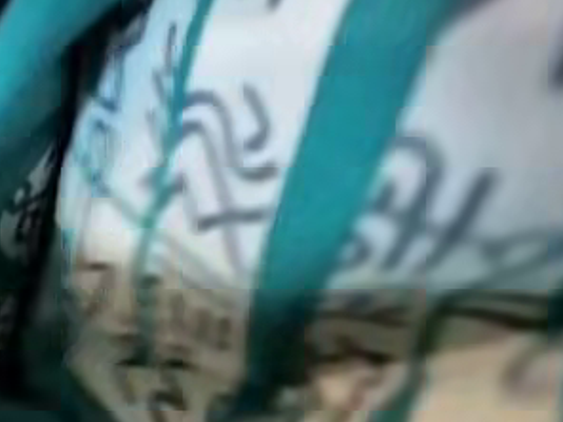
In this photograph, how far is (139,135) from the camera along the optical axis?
56 millimetres

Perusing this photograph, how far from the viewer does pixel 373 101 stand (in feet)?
0.16

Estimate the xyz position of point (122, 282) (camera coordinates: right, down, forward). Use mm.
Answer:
(-16, 7, 61)

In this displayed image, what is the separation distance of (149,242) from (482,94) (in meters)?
0.03

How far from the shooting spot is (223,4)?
51 mm

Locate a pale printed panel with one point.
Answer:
(373, 175)

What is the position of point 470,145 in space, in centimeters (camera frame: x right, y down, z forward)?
(1.3, -0.5, 4.7)

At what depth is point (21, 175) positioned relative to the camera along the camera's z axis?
0.06 meters

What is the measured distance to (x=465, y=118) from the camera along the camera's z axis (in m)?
0.05

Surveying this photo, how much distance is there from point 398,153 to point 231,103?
0.047 ft

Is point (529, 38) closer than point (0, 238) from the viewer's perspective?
Yes

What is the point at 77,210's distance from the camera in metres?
0.06

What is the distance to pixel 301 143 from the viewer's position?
0.167 feet

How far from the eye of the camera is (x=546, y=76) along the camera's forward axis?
0.04 m

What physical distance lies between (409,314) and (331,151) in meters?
0.01

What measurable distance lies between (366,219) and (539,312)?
0.043ft
